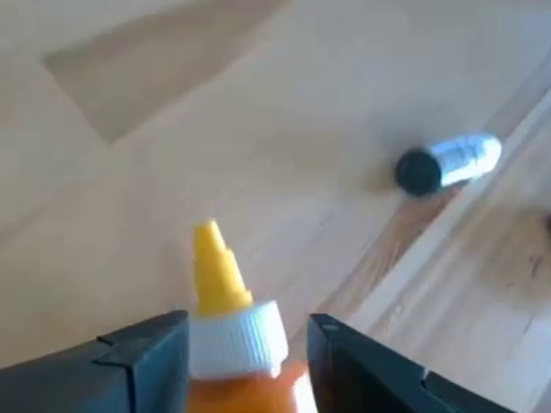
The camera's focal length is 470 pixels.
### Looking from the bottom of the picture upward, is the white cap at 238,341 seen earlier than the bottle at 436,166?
Yes.

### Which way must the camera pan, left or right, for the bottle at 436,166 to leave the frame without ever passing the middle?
Left.

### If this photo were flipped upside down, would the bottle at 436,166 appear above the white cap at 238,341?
No.

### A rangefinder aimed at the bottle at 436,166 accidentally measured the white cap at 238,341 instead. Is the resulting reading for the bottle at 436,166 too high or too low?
Too low.

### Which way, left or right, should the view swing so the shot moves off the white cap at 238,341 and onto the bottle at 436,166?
Right.

